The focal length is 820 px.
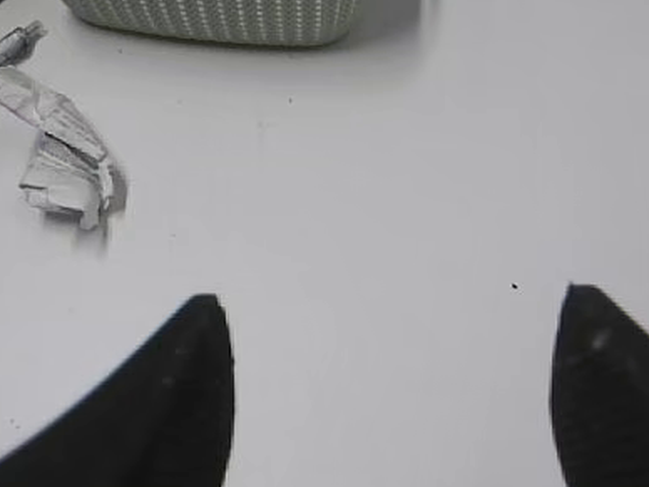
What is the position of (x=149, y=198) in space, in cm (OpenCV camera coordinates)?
(-8.7, -2.3, 42.4)

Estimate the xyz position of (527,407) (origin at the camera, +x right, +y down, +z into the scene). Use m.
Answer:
(0.088, 0.071, 0.357)

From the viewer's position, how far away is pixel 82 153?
41.6 cm

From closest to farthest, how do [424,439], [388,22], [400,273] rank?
1. [424,439]
2. [400,273]
3. [388,22]

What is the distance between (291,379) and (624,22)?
0.309m

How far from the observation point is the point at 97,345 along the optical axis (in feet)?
1.245

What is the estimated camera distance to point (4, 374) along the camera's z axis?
37.4 centimetres

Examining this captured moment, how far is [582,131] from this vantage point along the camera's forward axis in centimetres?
44.3

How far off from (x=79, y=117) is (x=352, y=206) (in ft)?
0.480

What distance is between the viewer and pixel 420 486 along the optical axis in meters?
0.340

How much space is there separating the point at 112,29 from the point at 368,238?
0.689 feet

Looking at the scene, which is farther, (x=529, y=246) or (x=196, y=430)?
(x=529, y=246)

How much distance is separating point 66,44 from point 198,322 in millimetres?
419

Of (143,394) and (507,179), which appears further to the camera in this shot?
(507,179)

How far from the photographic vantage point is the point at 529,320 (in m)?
0.379

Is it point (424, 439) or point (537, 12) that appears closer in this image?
point (424, 439)

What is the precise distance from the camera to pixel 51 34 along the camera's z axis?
0.492 metres

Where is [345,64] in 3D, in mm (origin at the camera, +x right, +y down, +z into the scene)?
(12, -105, 475)

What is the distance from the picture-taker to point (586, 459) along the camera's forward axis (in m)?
0.106

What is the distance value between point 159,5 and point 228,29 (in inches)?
1.51

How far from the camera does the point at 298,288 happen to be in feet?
1.287

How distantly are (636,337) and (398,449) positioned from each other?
260 millimetres

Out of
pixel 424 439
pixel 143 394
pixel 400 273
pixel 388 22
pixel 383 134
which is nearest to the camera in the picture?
pixel 143 394
